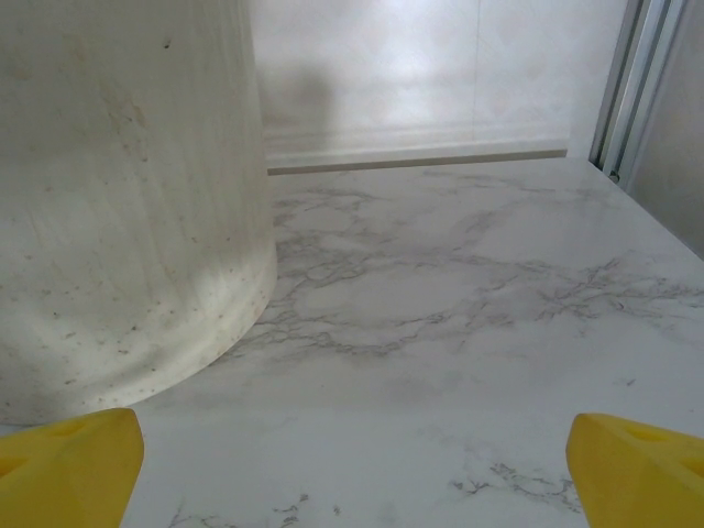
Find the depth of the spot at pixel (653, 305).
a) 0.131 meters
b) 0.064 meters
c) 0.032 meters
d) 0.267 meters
d)
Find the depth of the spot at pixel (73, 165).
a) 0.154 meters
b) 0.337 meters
a)
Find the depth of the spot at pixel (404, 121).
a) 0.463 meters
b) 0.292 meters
a)
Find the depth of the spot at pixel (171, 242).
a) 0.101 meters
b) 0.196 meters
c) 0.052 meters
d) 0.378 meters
b)
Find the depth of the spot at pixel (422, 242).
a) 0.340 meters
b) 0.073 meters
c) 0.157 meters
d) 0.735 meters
a)
